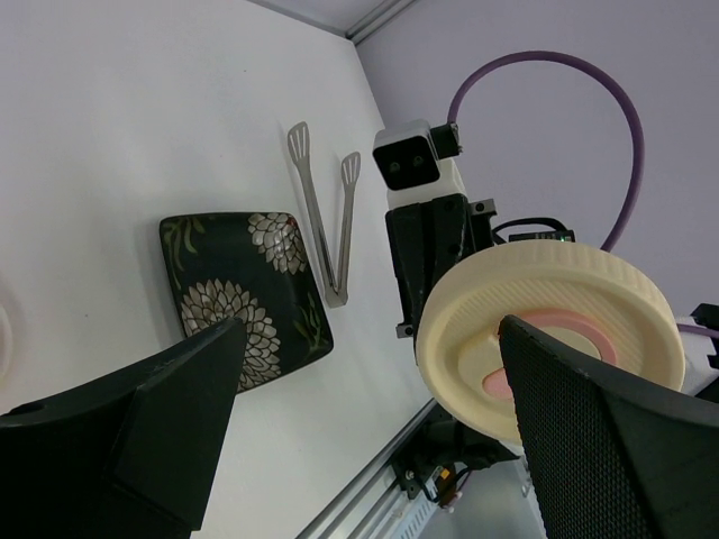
Q1. I need to line up with the lid @ x=528, y=303. How far sideways?
[A] right 7 cm [B] left 7 cm
A1. A

Q2. How far must I translate sideways so my jaws align with the plate @ x=242, y=286?
[A] right 14 cm [B] left 14 cm
A2. B

Q3. gripper pushed 50 cm where it points... still short of the plate @ x=242, y=286?
[A] No [B] Yes
A3. A

Q4. Estimate the camera's range to the lid @ x=528, y=303.
[A] 7 cm [B] 4 cm [C] 11 cm [D] 19 cm
A4. D

